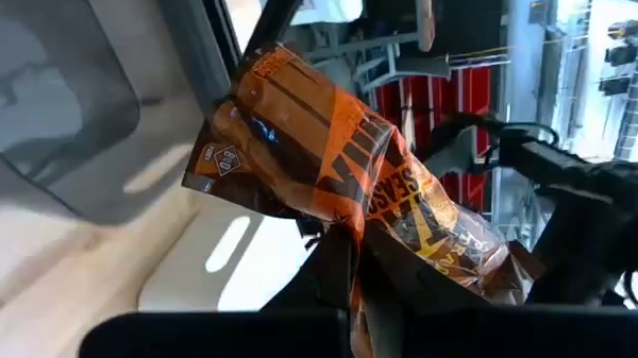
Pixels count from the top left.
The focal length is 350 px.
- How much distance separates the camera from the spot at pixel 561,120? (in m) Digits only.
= 3.66
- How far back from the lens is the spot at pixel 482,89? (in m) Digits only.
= 3.56
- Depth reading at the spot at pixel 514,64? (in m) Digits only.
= 3.60
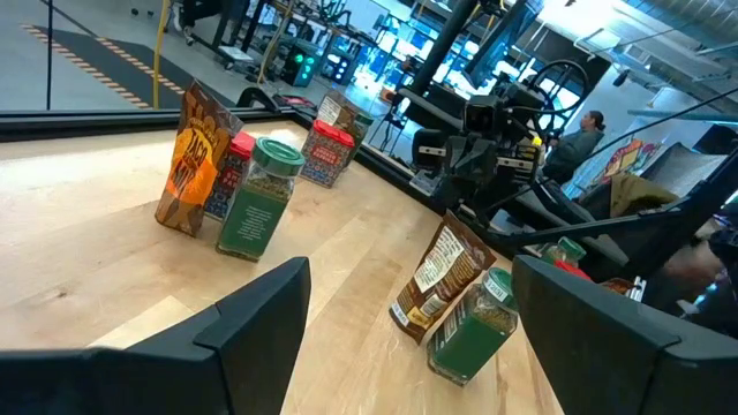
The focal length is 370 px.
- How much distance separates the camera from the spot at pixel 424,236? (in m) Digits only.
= 0.61
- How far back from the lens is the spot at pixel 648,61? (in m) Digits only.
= 4.48
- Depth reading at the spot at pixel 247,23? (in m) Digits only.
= 4.67
